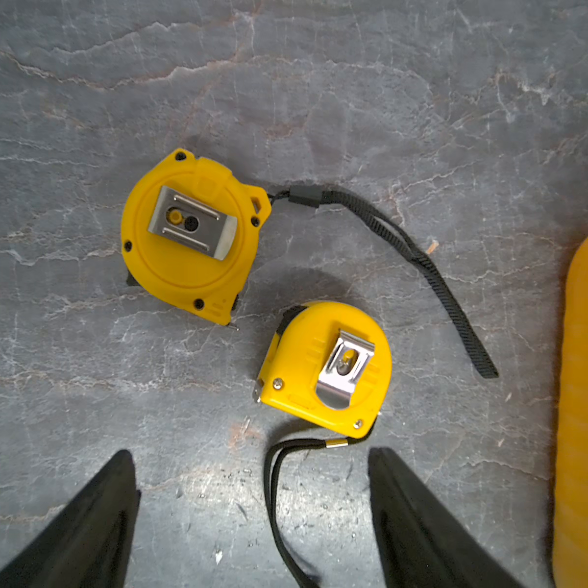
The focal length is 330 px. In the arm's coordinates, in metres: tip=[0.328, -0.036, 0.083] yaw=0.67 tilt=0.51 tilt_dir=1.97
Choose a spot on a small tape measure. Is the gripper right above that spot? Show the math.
Small tape measure: pixel (324, 369)
Where the gripper would land: (227, 395)
Error right in the picture ≈ 0.042 m
Error up in the picture ≈ 0.016 m
Picture right, in the arm's axes = (cos(yaw), sin(yaw)) = (cos(0.67), sin(0.67)) = (0.784, 0.621)
Picture up, in the arm's axes = (-sin(yaw), cos(yaw)) = (-0.621, 0.784)
Move = error right × picture right + error up × picture up = 0.042 × (0.784, 0.621) + 0.016 × (-0.621, 0.784) = (0.023, 0.039) m
New position = tip + move = (0.328, -0.036) + (0.023, 0.039) = (0.351, 0.003) m
Length of the move = √(0.023² + 0.039²) = 0.045 m
Lined up (within 0.02 m)? 0.045 ≥ 0.02, so no
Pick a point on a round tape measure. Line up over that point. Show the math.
Round tape measure: pixel (190, 234)
Where the gripper would land: (227, 395)
Error right in the picture ≈ -0.017 m
Error up in the picture ≈ 0.072 m
Picture right, in the arm's axes = (cos(yaw), sin(yaw)) = (cos(0.67), sin(0.67)) = (0.784, 0.621)
Picture up, in the arm's axes = (-sin(yaw), cos(yaw)) = (-0.621, 0.784)
Move = error right × picture right + error up × picture up = -0.017 × (0.784, 0.621) + 0.072 × (-0.621, 0.784) = (-0.058, 0.046) m
New position = tip + move = (0.328, -0.036) + (-0.058, 0.046) = (0.270, 0.010) m
Length of the move = √((-0.058)² + 0.046²) = 0.074 m
Lined up before moving (within 0.02 m)? 0.074 ≥ 0.02, so no
